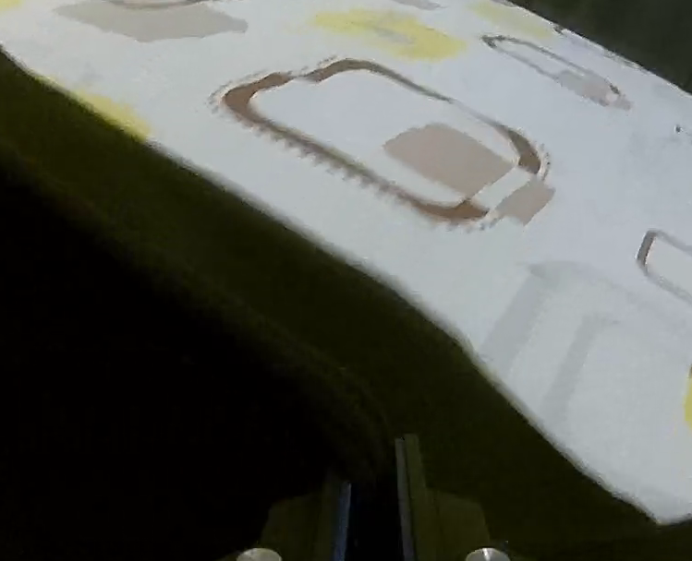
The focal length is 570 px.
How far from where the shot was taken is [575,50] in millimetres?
1099

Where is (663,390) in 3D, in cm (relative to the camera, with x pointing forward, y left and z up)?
(30.5, -19.4, -6.6)

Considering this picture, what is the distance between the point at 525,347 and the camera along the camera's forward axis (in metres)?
0.305

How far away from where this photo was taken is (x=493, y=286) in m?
0.340

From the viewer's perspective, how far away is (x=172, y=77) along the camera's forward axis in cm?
46.3

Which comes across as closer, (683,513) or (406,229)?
(683,513)

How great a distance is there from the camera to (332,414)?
12.3 centimetres

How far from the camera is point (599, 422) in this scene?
0.272 metres

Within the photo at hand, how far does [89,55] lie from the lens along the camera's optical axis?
468 mm

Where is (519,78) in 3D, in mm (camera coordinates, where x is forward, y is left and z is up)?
(734, -238, 284)

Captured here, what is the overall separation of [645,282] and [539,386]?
0.182 m

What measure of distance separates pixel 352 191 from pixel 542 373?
0.175m

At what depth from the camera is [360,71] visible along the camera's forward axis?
57.4 centimetres

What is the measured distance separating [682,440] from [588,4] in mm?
2880

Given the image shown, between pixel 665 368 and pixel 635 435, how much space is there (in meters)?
0.078

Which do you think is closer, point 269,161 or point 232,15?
point 269,161

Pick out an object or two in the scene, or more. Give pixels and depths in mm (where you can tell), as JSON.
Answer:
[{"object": "pants", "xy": [24, 304]}, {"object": "bed", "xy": [607, 195], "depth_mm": 505}]

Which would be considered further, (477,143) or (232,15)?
(232,15)
